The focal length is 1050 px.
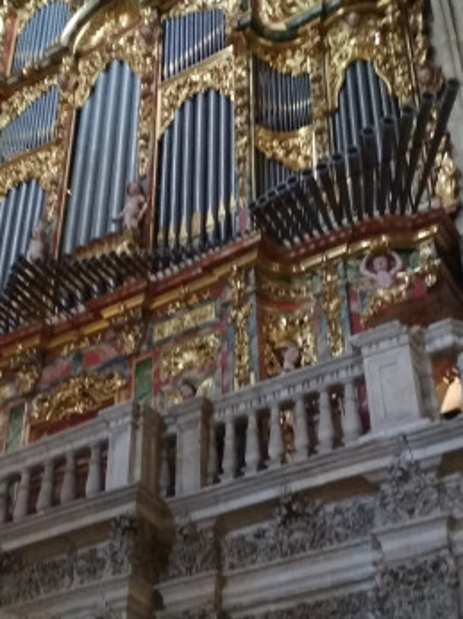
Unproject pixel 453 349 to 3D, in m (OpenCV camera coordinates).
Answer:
(1.28, 0.24, 6.18)

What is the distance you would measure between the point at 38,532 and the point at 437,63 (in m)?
5.25

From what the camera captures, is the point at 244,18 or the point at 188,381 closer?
the point at 188,381

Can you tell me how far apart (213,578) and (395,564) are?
3.63 ft

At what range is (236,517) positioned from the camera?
19.9 feet

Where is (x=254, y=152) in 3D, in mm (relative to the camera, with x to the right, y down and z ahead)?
(203, -1396, 9542)

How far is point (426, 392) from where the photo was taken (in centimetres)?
598

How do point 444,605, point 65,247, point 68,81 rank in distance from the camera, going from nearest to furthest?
point 444,605
point 65,247
point 68,81

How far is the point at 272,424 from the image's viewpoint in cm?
634

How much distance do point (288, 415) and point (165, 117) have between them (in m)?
4.93

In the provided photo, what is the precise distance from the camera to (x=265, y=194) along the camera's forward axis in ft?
29.1

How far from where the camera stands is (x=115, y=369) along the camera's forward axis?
8747 mm

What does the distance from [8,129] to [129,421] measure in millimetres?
6691

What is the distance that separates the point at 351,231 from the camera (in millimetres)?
8275

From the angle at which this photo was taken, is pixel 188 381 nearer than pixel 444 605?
No

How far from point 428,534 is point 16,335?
4978mm

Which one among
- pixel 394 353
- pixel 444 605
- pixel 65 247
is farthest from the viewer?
pixel 65 247

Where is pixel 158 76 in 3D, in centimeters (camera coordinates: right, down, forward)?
(-77, -243, 1110)

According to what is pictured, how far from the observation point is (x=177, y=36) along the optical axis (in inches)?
451

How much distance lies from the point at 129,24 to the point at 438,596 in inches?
339

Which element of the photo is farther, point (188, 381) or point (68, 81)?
point (68, 81)

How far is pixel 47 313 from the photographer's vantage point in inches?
369

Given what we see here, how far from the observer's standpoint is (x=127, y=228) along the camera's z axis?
939 cm
